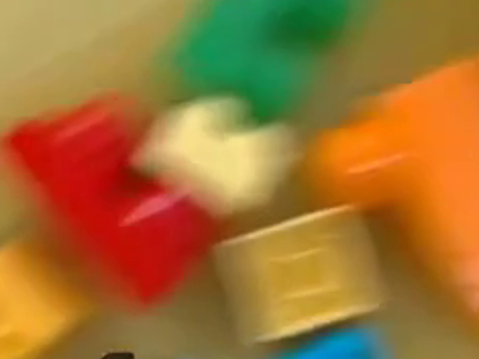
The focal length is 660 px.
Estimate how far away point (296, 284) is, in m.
0.194
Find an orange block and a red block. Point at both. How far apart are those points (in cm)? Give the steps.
Orange block: pixel (441, 160), depth ≈ 18.7 cm
Red block: pixel (137, 225), depth ≈ 19.0 cm
Offset across the image ≈ 8.8 cm
Depth offset = 19.0 − 18.7 = 0.3 cm
Straight-line distance = √(offset across the image² + depth offset²) = √(8.8² + 0.3²) = 8.8 cm
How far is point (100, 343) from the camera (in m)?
0.221
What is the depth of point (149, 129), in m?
0.221
